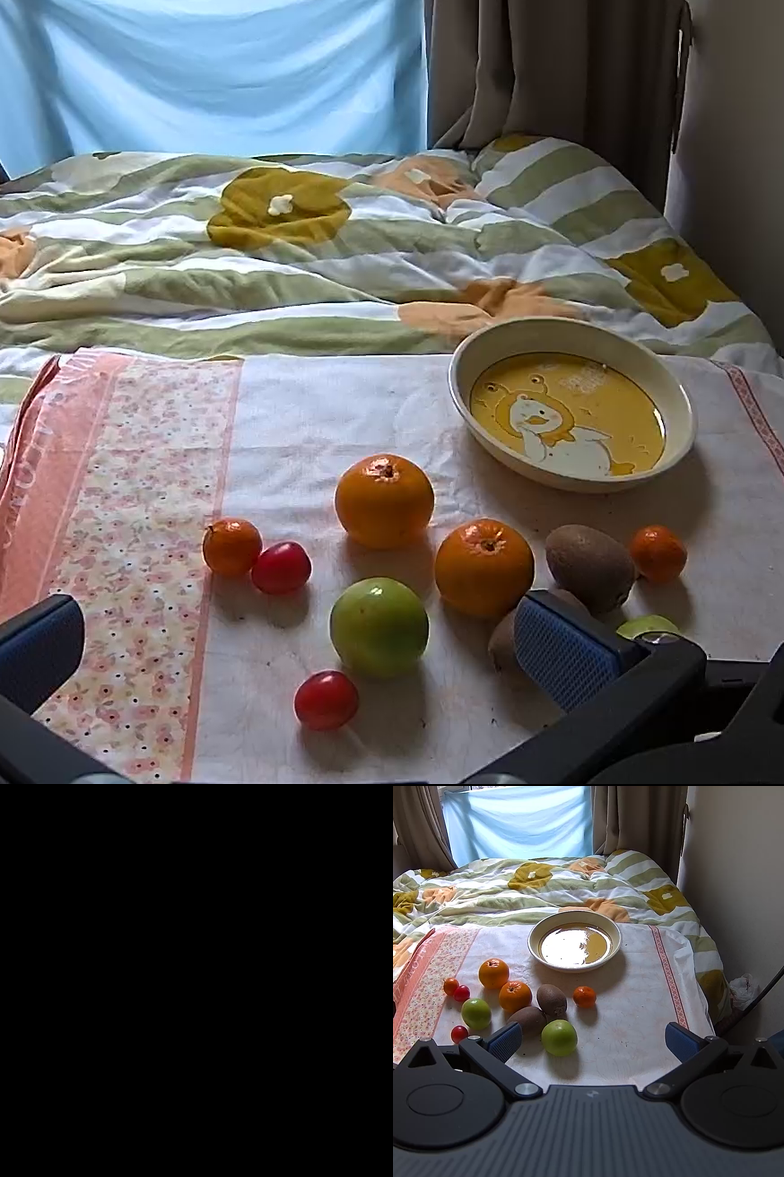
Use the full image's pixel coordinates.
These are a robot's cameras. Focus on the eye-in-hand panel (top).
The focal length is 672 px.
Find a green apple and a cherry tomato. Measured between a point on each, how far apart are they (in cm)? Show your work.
Green apple: at (379, 626), depth: about 33.2 cm
Cherry tomato: at (324, 701), depth: about 32.2 cm
Offset across the image: about 4.6 cm
Depth offset = 33.2 - 32.2 = 1.0 cm
Straight-line distance = sqrt(offset across the image^2 + depth offset^2) = sqrt(4.6^2 + 1.0^2) = 4.7 cm
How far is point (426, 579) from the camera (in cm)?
40.2
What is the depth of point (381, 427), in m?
0.505
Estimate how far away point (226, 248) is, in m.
1.093
